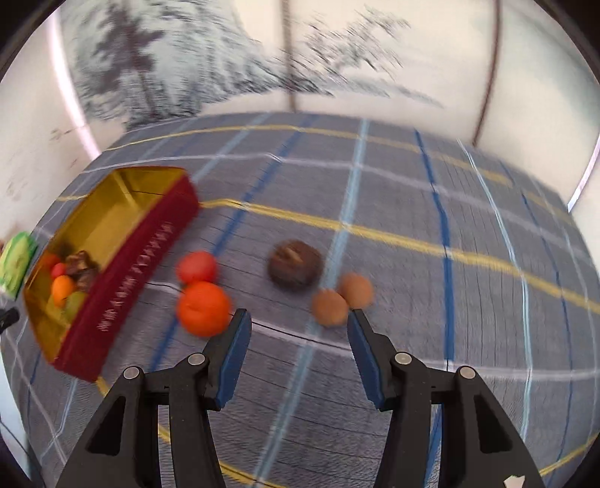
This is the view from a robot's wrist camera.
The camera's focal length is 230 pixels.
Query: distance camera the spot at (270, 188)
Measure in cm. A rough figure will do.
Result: 25 cm
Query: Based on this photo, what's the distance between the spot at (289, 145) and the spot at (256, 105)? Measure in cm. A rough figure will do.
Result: 35 cm
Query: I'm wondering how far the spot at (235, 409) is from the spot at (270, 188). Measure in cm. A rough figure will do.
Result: 22 cm
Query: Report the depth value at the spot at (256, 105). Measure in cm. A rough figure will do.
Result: 54 cm
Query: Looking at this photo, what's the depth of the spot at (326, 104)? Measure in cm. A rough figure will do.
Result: 50 cm
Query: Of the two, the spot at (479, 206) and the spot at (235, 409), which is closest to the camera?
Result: The spot at (235, 409)
